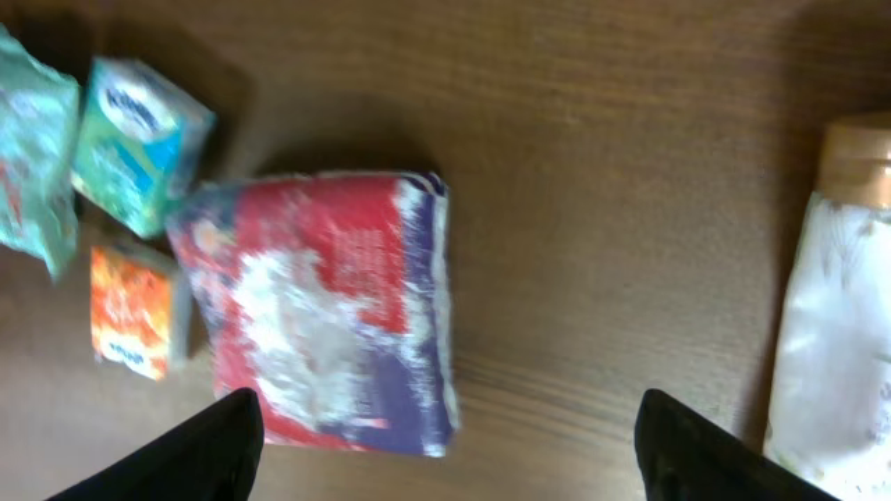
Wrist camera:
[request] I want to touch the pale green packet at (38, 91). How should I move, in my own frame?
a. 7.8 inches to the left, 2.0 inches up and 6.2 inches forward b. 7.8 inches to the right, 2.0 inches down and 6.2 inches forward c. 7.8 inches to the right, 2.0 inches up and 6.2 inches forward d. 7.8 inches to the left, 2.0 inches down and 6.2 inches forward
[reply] a.
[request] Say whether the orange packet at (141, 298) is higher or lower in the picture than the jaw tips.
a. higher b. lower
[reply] a.
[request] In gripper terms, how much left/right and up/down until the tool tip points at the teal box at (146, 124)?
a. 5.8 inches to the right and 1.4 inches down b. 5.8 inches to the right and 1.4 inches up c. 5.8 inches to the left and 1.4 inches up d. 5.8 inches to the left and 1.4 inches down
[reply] c.
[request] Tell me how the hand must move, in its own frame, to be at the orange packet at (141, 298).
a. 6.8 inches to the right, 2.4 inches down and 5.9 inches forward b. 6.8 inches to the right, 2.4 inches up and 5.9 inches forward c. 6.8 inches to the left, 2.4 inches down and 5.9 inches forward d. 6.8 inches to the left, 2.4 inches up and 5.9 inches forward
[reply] c.
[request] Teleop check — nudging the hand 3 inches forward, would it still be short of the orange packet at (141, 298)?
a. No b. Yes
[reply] b.
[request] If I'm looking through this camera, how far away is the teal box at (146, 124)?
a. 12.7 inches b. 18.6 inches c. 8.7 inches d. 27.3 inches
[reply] c.
